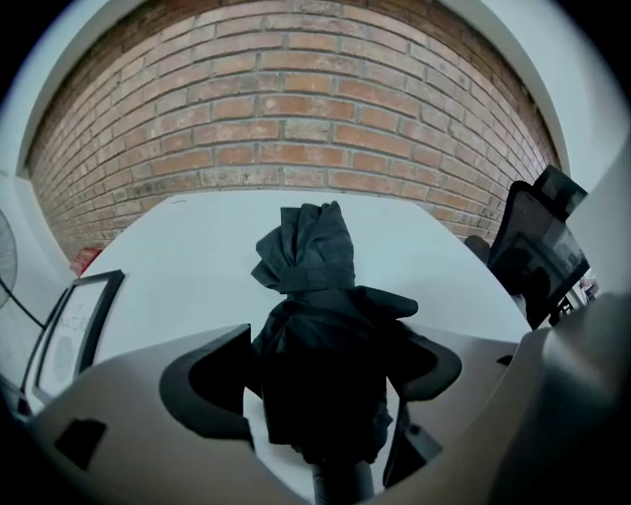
For the spot at pixel column 339, row 127 versus the spot at pixel column 417, row 204, the deeper object is the spot at pixel column 417, row 204.
When the spot at pixel column 412, row 204 and the spot at pixel column 260, row 116 are compared by camera distance, the farther is the spot at pixel column 412, row 204.
The spot at pixel column 243, row 204 and the spot at pixel column 204, row 303 differ in depth, and the closer of them is the spot at pixel column 204, row 303.
The spot at pixel column 324, row 129 is at a depth of 30.3 centimeters.
